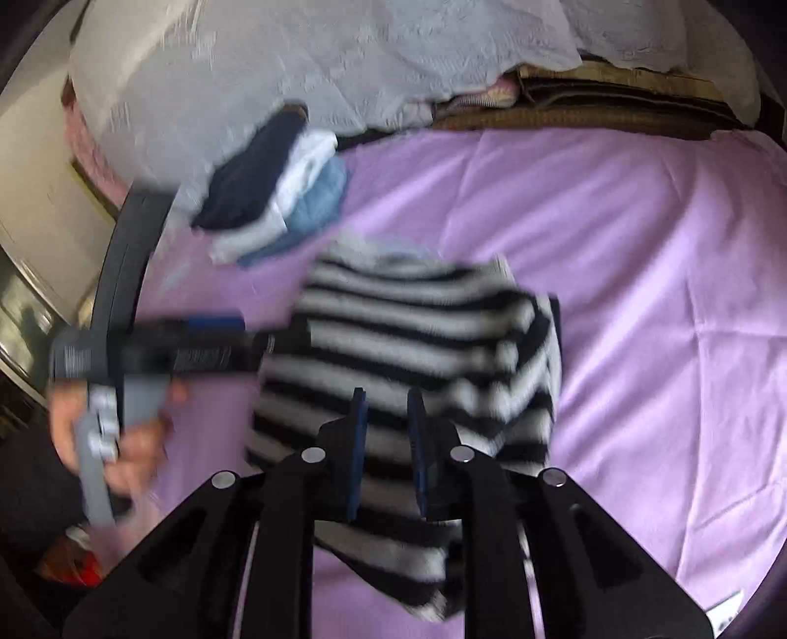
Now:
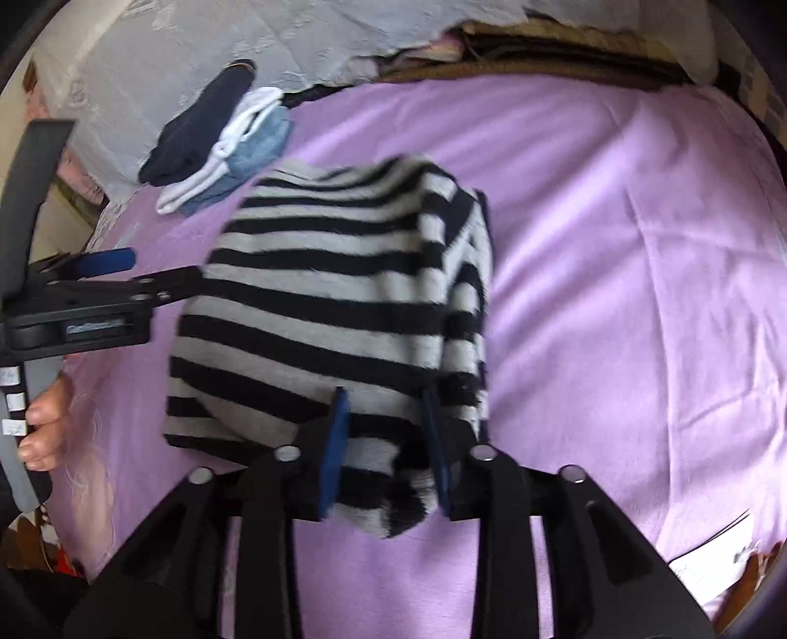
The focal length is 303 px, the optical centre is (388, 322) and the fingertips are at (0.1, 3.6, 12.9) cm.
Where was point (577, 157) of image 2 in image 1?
[644, 243]
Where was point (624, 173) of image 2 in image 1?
[686, 260]
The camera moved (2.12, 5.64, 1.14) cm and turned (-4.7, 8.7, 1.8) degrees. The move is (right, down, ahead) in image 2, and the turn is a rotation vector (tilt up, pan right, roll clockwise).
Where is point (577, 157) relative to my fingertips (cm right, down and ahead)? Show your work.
Match in image 1: (644, 243)
Lens distortion: too large to triangulate
Depth ≈ 20.2 cm
Right of the camera ≈ 16.9 cm
Down from the camera ≈ -14.7 cm
Offset = (right, down, depth) − fingertips = (16.9, -14.7, 20.2) − (0.1, 3.6, 12.9) = (16.8, -18.3, 7.3) cm
Between the fingers? no
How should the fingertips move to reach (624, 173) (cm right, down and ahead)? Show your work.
Match in image 1: (686, 260)
Lens distortion: too large to triangulate
Depth ≈ 18.0 cm
Right of the camera ≈ 20.7 cm
Down from the camera ≈ -13.0 cm
Offset = (right, down, depth) − fingertips = (20.7, -13.0, 18.0) − (0.1, 3.6, 12.9) = (20.6, -16.6, 5.1) cm
Between the fingers? no
